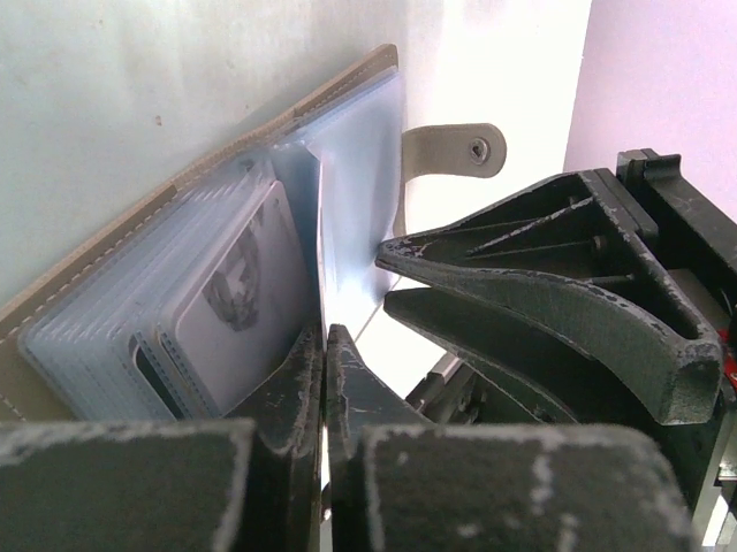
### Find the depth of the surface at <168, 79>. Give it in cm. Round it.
11 cm

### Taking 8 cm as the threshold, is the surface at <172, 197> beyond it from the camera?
yes

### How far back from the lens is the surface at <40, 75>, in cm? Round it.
9 cm

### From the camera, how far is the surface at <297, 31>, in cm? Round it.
14 cm

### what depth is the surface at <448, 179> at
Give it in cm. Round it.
27 cm

